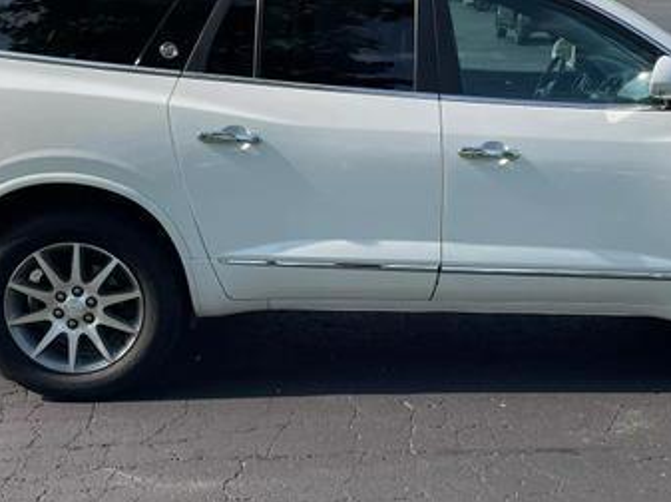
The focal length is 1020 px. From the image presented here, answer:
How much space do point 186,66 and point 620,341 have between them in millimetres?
2533

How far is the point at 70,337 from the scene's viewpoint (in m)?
4.40

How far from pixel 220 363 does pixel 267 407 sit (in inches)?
22.2

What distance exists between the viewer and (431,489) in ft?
12.0

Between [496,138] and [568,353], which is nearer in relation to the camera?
[496,138]

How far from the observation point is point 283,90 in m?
4.15

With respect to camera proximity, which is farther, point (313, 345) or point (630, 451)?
point (313, 345)

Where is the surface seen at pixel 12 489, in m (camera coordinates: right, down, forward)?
(-1.13, 0.84, 3.74)

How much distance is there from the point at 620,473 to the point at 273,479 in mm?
1277

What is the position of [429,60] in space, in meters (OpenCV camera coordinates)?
(0.39, -0.79, 4.18)

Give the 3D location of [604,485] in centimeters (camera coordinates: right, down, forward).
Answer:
(97, 85, 364)

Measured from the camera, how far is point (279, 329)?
5319 mm

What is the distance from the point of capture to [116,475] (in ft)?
12.5

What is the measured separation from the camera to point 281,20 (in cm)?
422

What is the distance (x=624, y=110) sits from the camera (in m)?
4.11

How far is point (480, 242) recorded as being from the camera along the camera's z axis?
4.17 m

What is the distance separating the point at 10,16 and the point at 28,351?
4.54 feet

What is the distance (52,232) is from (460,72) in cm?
179

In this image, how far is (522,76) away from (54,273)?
2117mm

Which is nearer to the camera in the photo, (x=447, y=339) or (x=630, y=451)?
(x=630, y=451)

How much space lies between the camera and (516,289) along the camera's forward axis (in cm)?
423
